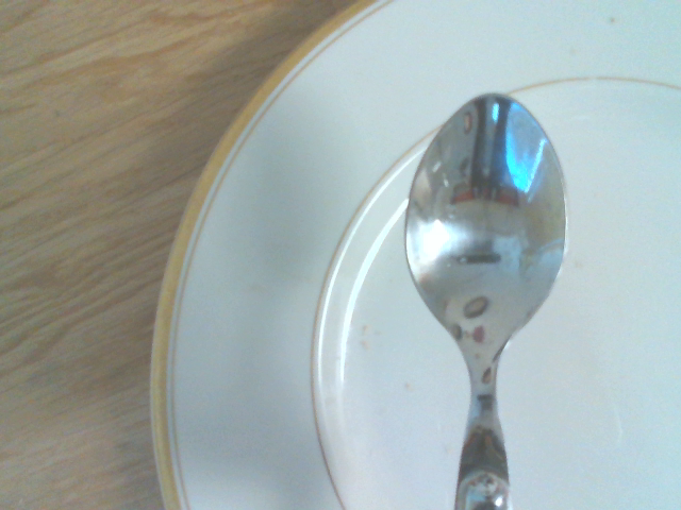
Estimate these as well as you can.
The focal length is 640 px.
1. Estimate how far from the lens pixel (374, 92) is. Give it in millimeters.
188 millimeters
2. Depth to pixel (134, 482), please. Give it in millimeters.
199 millimeters
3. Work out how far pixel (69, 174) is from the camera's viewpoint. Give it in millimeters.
209 millimeters
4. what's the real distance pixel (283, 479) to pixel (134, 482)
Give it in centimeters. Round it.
5 centimeters
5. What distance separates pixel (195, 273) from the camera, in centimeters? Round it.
18 centimeters
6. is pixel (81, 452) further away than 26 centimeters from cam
nope
